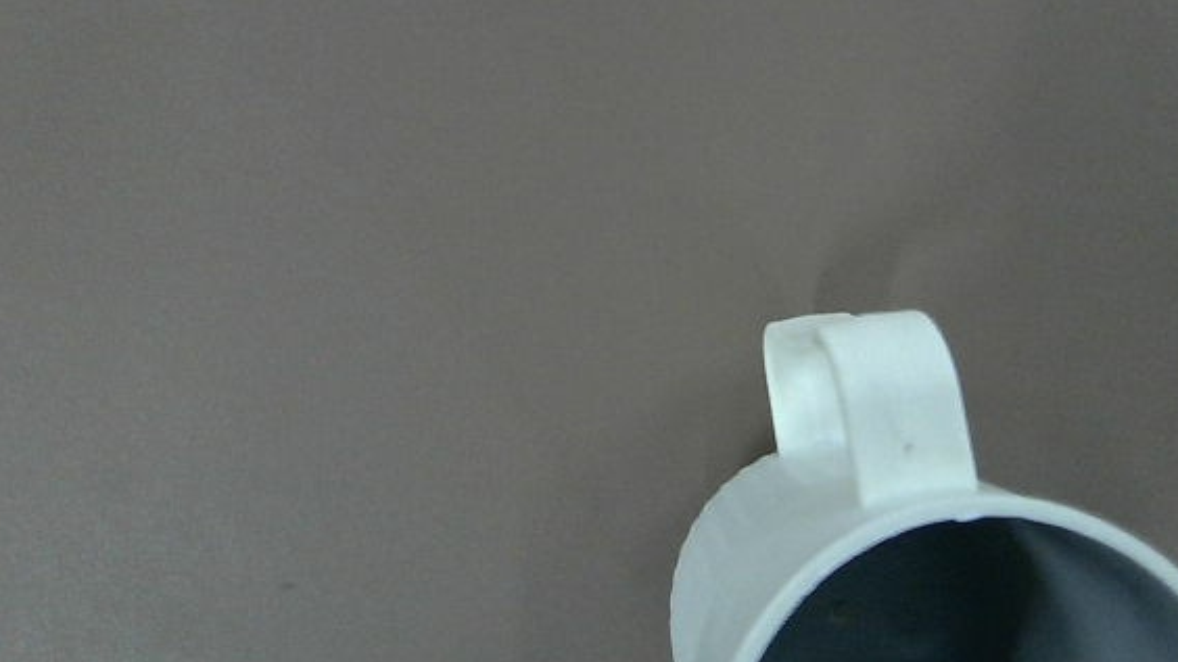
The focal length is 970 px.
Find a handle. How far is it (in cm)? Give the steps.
Location: (863, 389)
Edges: (852, 316), (883, 502)
Span in pixels = √((883 − 852)² + (502 − 316)²) = 189 px
True span ≈ 3.4 cm
Distance = focal length × true span ÷ span in pixels = 970 × 3.4 ÷ 189 = 17.4 cm
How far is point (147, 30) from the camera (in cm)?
23.3
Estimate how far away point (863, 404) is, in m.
0.17
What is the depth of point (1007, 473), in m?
0.23
